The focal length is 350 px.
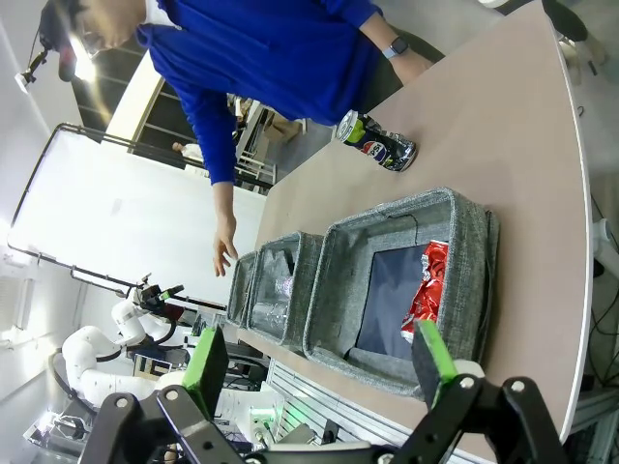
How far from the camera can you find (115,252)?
1.927 metres

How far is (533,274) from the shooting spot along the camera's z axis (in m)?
0.307

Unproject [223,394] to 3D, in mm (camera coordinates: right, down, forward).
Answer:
(-280, 507, 1045)

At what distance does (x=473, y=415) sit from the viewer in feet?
0.301

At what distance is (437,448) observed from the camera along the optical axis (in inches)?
2.82

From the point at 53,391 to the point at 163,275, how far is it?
123.68 inches

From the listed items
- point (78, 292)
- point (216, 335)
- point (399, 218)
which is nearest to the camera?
point (216, 335)

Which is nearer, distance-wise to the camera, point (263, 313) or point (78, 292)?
point (263, 313)

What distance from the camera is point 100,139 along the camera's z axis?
6.840 ft

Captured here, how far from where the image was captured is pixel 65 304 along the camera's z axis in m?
3.941

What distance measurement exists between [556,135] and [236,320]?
41.93 inches

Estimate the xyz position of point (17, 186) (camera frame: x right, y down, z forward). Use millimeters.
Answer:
(-2627, -477, 2350)

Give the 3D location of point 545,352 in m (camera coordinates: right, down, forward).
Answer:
(0.222, 0.107, 0.268)

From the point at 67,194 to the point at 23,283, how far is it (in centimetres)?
161.8

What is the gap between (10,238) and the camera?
1567 mm

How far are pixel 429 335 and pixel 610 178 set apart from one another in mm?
1137

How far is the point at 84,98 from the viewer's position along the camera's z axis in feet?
11.817

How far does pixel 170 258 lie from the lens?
208.7 cm

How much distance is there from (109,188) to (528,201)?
2.300m

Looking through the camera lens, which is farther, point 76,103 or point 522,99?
point 76,103

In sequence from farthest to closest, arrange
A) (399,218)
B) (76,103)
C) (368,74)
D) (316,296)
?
(76,103) → (368,74) → (316,296) → (399,218)

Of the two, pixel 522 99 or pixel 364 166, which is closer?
pixel 522 99

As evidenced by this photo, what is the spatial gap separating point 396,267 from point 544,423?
44.2 cm
